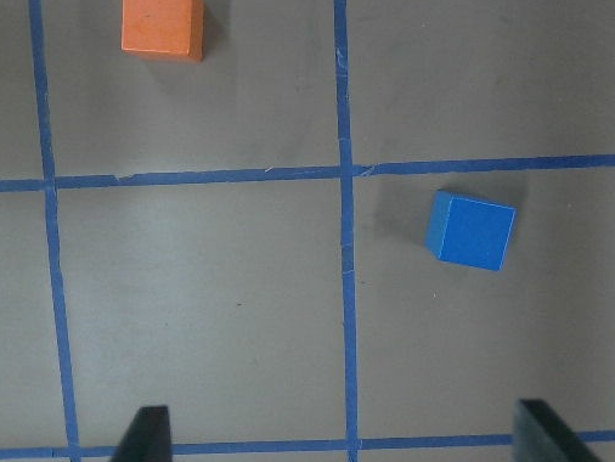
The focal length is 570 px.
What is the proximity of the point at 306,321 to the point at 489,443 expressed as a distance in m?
0.193

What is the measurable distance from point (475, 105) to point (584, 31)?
101 millimetres

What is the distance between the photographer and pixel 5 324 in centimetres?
48.2

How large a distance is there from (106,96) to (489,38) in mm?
310

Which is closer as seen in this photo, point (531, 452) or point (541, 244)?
point (531, 452)

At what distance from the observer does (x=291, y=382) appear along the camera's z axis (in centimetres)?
49.1

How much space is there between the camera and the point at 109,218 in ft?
1.534

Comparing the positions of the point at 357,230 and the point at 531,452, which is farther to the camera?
the point at 357,230

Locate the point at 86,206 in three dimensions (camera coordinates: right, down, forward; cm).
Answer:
(-18.3, -2.1, 46.6)

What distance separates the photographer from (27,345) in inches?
19.11

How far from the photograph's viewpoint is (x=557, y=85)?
451mm

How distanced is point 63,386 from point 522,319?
0.397m

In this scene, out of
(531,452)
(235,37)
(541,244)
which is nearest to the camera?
(531,452)

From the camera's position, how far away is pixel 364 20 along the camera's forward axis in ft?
1.452

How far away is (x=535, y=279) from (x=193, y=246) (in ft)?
0.940

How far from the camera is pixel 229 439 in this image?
0.500m

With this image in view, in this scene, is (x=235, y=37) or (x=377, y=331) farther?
(x=377, y=331)

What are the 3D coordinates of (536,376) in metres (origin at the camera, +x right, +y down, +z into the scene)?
(0.196, 0.124, 0.491)

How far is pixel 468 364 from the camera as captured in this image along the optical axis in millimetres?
489

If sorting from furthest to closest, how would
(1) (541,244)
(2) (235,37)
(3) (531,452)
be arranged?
(1) (541,244) > (2) (235,37) > (3) (531,452)

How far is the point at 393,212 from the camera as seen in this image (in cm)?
46.7

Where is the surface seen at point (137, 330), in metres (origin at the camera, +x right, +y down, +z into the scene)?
(-0.145, 0.085, 0.483)

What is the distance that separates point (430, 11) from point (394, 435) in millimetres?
356
